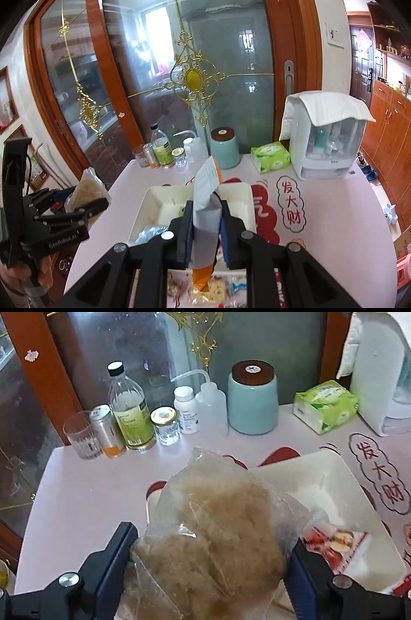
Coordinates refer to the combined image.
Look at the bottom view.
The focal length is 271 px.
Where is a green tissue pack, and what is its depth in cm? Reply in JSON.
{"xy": [325, 406], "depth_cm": 52.4}
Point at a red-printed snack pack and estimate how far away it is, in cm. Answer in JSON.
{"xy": [335, 544], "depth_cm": 31.6}
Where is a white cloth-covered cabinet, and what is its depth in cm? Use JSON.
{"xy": [407, 368], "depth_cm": 40.9}
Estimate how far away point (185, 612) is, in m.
0.086
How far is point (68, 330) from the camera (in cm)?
45.7
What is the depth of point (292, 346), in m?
0.571
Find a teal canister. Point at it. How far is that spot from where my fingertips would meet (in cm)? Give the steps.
Where the fingertips would meet: pixel (201, 530), depth ≈ 13.1 cm
Teal canister: pixel (253, 401), depth ≈ 51.5 cm
Forward = object depth - fingertip depth = 51.5 - 13.1 = 38.4 cm
Right of the fingertips ≈ 10.1 cm
Down from the fingertips ≈ -14.8 cm
Total distance = sqrt(forward^2 + right^2 + down^2) = sqrt(38.4^2 + 10.1^2 + (-14.8)^2) = 42.4 cm
